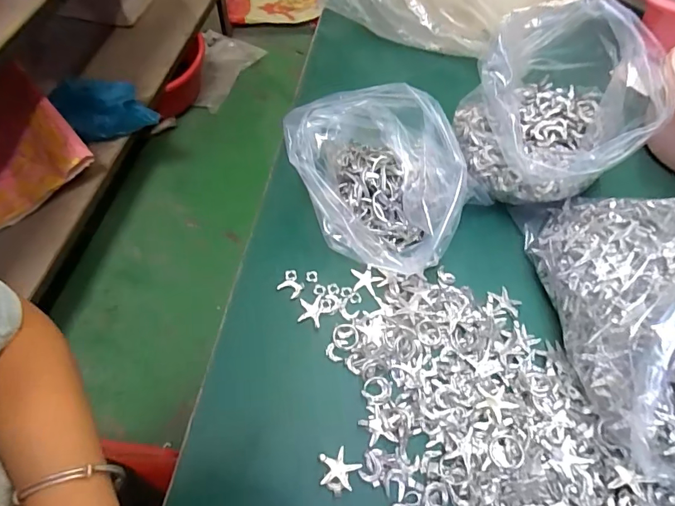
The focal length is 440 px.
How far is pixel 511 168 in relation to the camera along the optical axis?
38.9 centimetres

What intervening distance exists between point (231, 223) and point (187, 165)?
8.91 inches

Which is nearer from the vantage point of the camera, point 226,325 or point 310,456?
point 310,456

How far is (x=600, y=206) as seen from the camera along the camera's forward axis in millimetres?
380

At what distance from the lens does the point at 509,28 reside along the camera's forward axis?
14.71 inches

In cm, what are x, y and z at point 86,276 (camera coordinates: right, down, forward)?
(-64.4, 5.9, 109.9)

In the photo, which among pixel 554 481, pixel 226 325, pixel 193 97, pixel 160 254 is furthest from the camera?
pixel 193 97

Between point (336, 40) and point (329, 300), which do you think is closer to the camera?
point (329, 300)

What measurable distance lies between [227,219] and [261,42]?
77.6 centimetres

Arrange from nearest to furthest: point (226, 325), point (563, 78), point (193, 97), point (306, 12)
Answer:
point (226, 325) → point (563, 78) → point (193, 97) → point (306, 12)

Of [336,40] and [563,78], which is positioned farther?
[336,40]

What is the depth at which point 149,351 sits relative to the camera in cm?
102.8

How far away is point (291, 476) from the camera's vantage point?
0.302m

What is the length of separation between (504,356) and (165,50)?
49.36 inches

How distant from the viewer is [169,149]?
4.170ft

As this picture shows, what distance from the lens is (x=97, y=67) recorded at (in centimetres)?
116.6

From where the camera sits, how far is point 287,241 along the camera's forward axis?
0.401 meters

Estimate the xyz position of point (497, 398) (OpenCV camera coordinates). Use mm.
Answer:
(116, 106, 330)

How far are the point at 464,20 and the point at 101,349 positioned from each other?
100.3 cm

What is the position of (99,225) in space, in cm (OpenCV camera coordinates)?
(-64.1, -7.4, 115.8)

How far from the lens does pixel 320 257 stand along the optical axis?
0.394m

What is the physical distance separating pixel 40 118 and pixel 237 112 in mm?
572

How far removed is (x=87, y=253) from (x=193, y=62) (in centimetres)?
60.7
